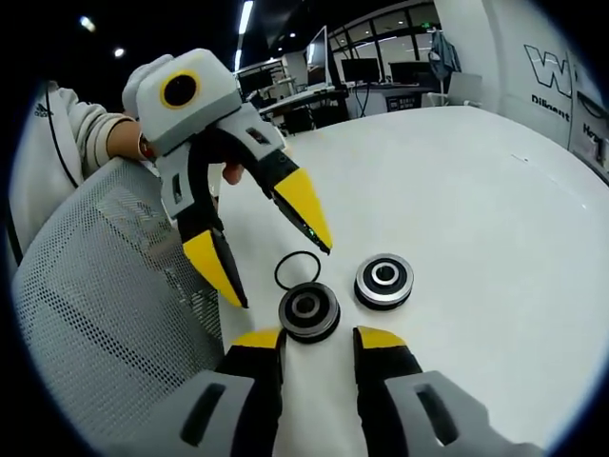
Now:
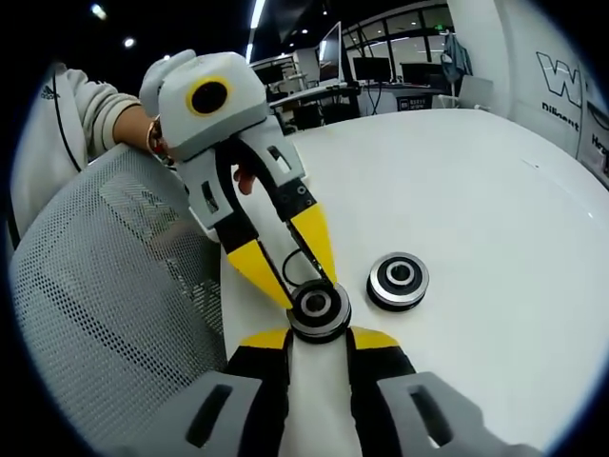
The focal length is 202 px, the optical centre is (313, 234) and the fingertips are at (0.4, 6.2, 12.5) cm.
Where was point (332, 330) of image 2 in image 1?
[322, 330]
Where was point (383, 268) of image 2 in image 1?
[368, 270]
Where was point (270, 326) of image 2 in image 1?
[263, 327]
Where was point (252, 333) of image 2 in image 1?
[245, 334]
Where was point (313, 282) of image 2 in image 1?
[303, 285]
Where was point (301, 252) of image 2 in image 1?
[291, 257]
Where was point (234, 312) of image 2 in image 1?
[232, 317]
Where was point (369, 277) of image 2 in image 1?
[356, 278]
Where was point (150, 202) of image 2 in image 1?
[146, 213]
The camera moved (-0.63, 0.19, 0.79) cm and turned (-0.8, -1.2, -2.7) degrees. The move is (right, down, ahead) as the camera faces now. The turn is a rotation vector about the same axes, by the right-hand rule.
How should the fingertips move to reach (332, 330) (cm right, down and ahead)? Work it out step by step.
Same point in image 1: (322, 330)
Lens distortion: too large to triangulate
Depth by eye ≈ 11.0 cm
Right of the camera ≈ 1.2 cm
Down from the camera ≈ 5.7 cm
Offset = (right, down, depth) - fingertips = (1.2, 5.7, 11.0) - (0.4, 6.2, 12.5) = (0.8, -0.5, -1.5) cm
Between the fingers? yes
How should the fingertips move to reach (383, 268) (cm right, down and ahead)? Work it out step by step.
Same point in image 1: (368, 270)
Lens distortion: too large to triangulate
Depth by eye ≈ 13.1 cm
Right of the camera ≈ 4.8 cm
Down from the camera ≈ 2.3 cm
Offset = (right, down, depth) - fingertips = (4.8, 2.3, 13.1) - (0.4, 6.2, 12.5) = (4.4, -3.9, 0.6) cm
Between the fingers? no
